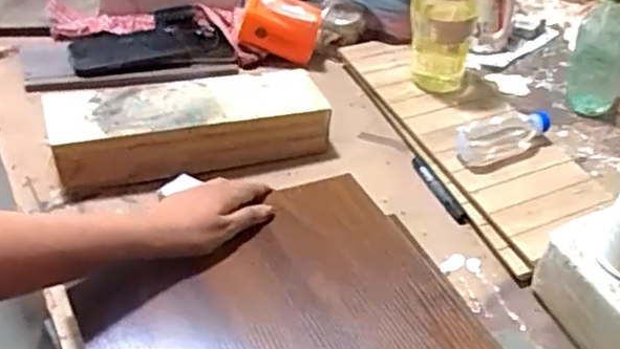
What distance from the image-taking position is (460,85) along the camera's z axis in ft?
3.391

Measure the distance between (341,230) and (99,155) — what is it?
31.1 cm

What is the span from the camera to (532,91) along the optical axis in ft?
3.624

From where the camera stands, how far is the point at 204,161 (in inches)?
35.18

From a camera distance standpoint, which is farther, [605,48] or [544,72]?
[544,72]

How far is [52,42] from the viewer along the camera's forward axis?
114.0 cm

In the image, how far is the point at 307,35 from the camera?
1108 mm

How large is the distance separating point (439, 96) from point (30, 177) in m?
0.582

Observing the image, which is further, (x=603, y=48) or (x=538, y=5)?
(x=538, y=5)

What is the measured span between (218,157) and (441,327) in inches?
16.28

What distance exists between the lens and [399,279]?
2.121 ft

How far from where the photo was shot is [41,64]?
108.9cm

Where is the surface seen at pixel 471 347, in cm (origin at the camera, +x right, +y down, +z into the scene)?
(15.2, 16.3, 59.5)

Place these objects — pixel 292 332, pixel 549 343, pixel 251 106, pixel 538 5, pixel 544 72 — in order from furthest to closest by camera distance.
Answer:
pixel 538 5 > pixel 544 72 > pixel 251 106 > pixel 549 343 > pixel 292 332

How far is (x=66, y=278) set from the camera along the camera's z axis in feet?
1.958

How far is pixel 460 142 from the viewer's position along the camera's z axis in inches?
34.73

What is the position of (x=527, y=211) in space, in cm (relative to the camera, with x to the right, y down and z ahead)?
(28.0, 4.7, 81.1)

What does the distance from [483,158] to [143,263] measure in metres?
0.470

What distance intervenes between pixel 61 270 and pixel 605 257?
0.510 m

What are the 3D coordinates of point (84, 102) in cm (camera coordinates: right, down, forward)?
(-27.9, -8.9, 89.2)

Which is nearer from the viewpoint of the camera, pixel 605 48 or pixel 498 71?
pixel 605 48

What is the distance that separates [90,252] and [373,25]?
28.61 inches

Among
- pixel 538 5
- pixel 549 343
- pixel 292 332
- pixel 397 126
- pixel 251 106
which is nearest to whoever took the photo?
pixel 292 332
